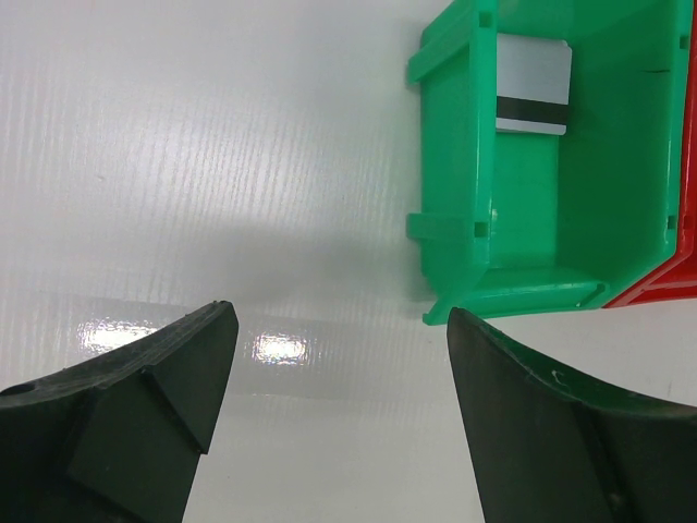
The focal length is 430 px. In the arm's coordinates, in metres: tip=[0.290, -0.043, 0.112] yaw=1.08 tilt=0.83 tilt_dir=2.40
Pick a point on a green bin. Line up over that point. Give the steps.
Green bin: pixel (534, 222)
Going straight down, the gripper lands at: (300, 277)
Gap right in the image ≈ 0.153 m
Gap up in the image ≈ 0.033 m
Image right, in the arm's axes = (cos(yaw), sin(yaw)) = (cos(1.08), sin(1.08)) = (0.471, 0.882)
Image up, in the arm's axes = (-sin(yaw), cos(yaw)) = (-0.882, 0.471)
Move = gap right * image right + gap up * image up = 0.153 * (0.471, 0.882) + 0.033 * (-0.882, 0.471) = (0.043, 0.150) m
New position = tip + move = (0.290, -0.043) + (0.043, 0.150) = (0.333, 0.107) m
Distance to move = sqrt(0.043^2 + 0.150^2) = 0.156 m
Already lined up (within 0.02 m)? 0.156 >= 0.02, so no
